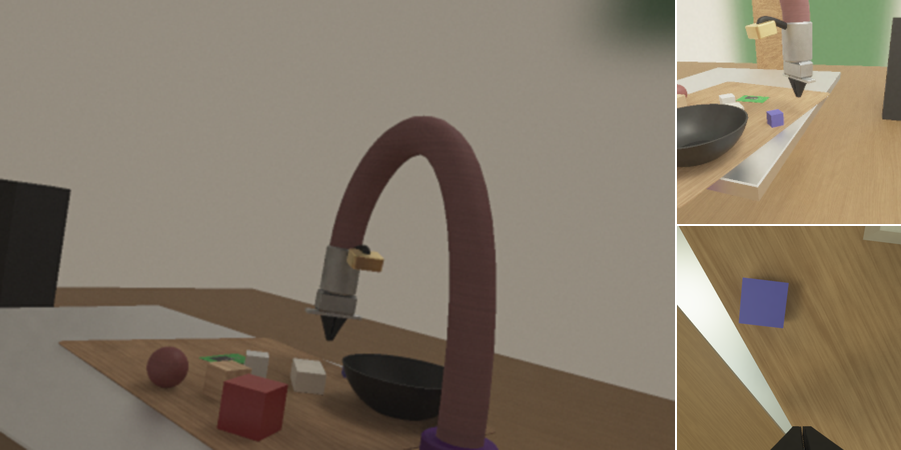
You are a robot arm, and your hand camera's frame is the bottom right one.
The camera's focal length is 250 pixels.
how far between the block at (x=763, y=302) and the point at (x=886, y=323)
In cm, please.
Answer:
9 cm.
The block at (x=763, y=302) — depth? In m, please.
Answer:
0.15 m.
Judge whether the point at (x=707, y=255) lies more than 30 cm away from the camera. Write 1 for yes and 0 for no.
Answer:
0
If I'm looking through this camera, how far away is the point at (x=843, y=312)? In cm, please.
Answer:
18 cm.
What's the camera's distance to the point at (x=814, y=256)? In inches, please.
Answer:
7 in.
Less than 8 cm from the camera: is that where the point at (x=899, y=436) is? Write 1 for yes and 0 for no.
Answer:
0
